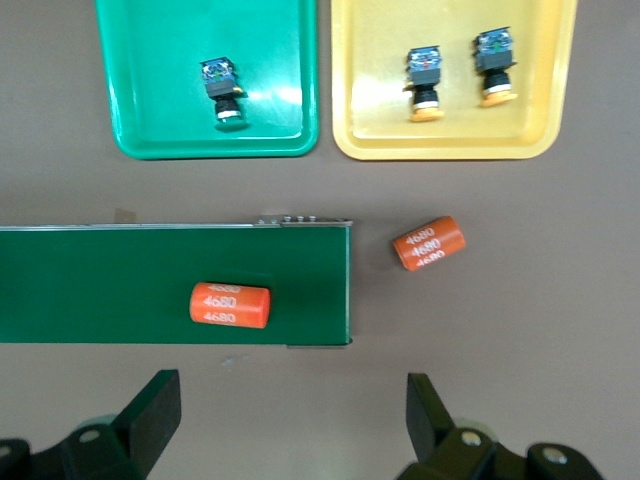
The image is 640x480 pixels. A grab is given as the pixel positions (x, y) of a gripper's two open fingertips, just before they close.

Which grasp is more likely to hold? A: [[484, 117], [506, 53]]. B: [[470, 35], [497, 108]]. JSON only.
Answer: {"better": "B", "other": "finger_hits_object"}

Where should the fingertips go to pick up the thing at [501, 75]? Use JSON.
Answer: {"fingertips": [[468, 79], [517, 58]]}

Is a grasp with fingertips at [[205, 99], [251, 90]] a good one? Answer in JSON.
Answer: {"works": true}

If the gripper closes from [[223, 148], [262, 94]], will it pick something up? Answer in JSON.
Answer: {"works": false, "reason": "slips"}

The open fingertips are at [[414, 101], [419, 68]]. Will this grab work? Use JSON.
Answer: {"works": false, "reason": "too_narrow"}

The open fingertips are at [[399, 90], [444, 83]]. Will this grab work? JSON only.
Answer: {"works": true}

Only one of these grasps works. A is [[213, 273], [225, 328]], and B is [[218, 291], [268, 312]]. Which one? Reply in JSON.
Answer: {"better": "A", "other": "too_narrow"}

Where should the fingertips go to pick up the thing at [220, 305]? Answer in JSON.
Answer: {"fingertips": [[224, 333], [229, 268]]}

